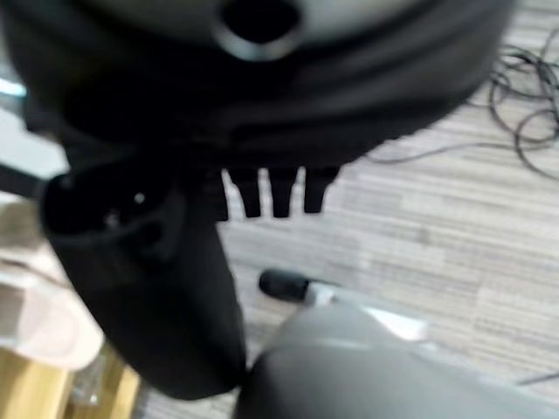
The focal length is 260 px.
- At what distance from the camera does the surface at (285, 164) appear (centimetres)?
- It's about 7.9 centimetres away.
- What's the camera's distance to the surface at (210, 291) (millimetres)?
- I'd estimate 69 millimetres.
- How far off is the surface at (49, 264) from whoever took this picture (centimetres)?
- Depth: 31.9 centimetres.
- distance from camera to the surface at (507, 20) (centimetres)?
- It's 6.0 centimetres away.
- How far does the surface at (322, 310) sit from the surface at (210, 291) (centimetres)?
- Roughly 13.6 centimetres in a straight line.
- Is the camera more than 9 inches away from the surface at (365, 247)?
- yes
